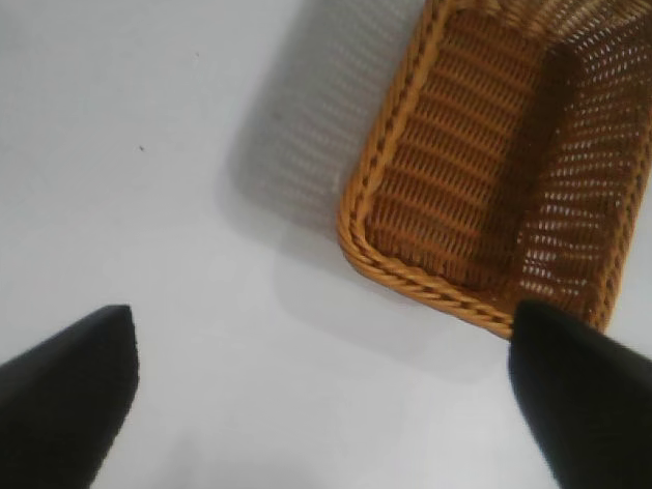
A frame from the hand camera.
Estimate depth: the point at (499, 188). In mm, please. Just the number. 423
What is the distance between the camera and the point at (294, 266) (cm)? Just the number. 39.1
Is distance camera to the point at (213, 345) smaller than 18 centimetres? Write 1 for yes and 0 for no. 0
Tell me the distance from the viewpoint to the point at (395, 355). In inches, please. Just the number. 16.0
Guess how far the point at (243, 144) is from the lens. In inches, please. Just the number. 15.4
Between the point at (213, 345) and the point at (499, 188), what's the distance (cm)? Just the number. 24.9
